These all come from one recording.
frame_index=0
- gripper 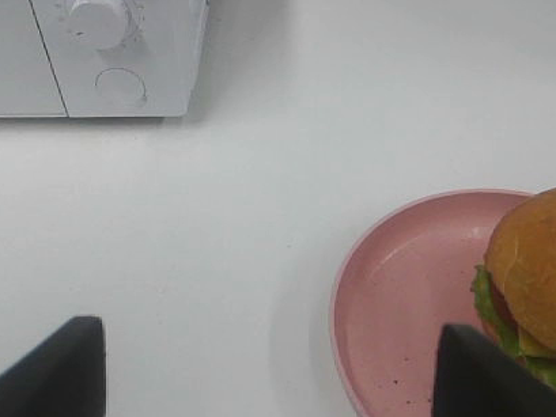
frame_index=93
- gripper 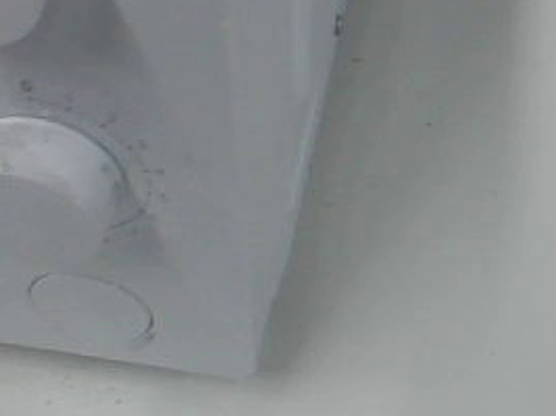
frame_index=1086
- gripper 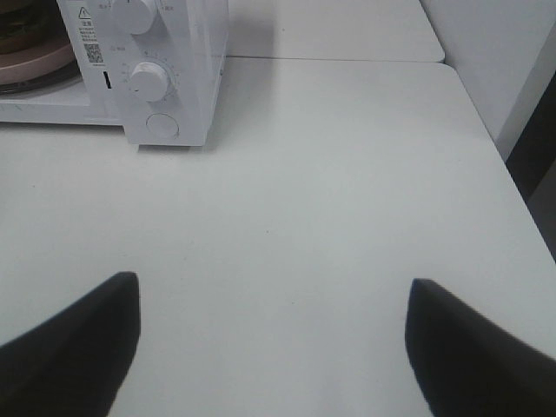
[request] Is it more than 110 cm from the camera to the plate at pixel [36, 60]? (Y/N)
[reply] N
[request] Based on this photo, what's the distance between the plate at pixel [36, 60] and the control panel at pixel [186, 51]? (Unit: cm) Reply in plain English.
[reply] The distance separating the plate at pixel [36, 60] and the control panel at pixel [186, 51] is roughly 21.8 cm.
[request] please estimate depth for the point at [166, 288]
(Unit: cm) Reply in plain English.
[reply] The distance from the camera to the point at [166, 288] is 40.0 cm.
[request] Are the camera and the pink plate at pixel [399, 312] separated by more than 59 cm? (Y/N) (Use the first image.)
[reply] N
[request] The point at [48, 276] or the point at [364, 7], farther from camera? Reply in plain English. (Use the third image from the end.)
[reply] Of the point at [48, 276] and the point at [364, 7], the one sitting further away is the point at [364, 7].
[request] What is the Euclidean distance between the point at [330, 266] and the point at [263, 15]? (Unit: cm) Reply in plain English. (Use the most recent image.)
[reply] Straight-line distance, the point at [330, 266] to the point at [263, 15]: 56.1 cm.
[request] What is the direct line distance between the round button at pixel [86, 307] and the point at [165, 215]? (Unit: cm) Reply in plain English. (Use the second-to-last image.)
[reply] The estimated distance from the point at [165, 215] to the round button at pixel [86, 307] is 5.5 cm.
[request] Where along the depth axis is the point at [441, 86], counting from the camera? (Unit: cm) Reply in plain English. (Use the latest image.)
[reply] Measured from the camera, the point at [441, 86] is 65.3 cm away.
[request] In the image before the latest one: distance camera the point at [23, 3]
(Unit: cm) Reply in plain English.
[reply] Looking through the camera, the point at [23, 3] is about 18.8 cm away.
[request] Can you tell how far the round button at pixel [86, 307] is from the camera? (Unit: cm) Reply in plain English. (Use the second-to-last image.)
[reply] The picture puts the round button at pixel [86, 307] at a depth of 29.9 cm.
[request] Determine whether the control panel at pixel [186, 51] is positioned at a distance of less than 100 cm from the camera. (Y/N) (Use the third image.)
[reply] Y
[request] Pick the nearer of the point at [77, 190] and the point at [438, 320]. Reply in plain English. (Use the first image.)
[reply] The point at [77, 190] and the point at [438, 320] differ in depth, and the closer of them is the point at [438, 320].
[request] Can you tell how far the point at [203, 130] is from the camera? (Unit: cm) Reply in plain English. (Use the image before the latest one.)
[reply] From the look of it, the point at [203, 130] is 23.0 cm from the camera.
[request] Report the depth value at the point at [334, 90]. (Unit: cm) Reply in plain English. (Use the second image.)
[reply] In camera coordinates, the point at [334, 90] has a depth of 42.0 cm.
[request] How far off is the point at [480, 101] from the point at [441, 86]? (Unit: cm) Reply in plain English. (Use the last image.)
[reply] Measured in 3D, the distance from the point at [441, 86] to the point at [480, 101] is 6.4 cm.
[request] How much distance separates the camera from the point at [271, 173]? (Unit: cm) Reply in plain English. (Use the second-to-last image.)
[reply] The distance from the camera to the point at [271, 173] is 28.6 cm.
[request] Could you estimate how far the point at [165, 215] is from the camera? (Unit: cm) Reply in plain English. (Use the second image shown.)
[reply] The camera sees the point at [165, 215] at a depth of 25.8 cm.
